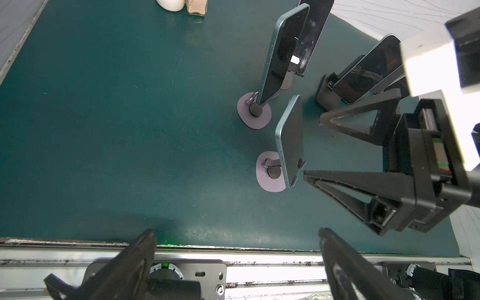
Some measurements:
Q1. How far does the phone located at (291, 140) sit to either side of the jaws? I need it in centimetres. A rough figure will do.
A1. Right by 8cm

Q2. Distance from the jaw tips to the phone located at (291, 140) along the approach axis? I need it in centimetres. A rough figure will do.
A2. 15cm

